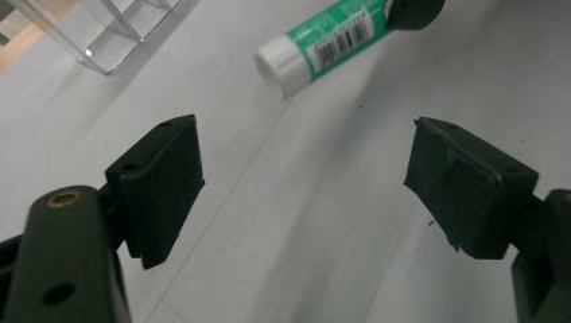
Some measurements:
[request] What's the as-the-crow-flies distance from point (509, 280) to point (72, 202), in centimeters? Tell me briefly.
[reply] The segment joining point (509, 280) and point (72, 202) has a length of 15.9 centimeters.
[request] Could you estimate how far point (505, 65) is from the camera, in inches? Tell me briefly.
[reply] Point (505, 65) sits 6.6 inches from the camera.
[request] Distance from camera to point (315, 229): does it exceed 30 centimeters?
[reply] no
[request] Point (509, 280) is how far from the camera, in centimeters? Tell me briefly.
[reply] The depth of point (509, 280) is 12.2 centimeters.
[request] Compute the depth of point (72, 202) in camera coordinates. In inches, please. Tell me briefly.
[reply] In this image, the depth of point (72, 202) is roughly 2.7 inches.
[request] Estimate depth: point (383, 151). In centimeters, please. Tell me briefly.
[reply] Point (383, 151) sits 16.1 centimeters from the camera.
